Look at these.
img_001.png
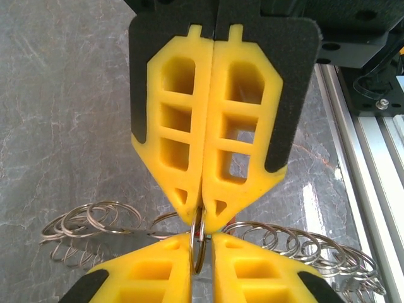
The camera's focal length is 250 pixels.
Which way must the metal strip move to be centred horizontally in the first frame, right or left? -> left
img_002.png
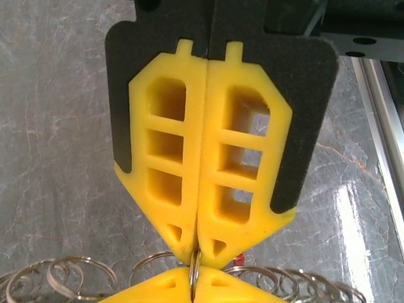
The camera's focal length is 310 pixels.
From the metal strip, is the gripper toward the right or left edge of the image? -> left
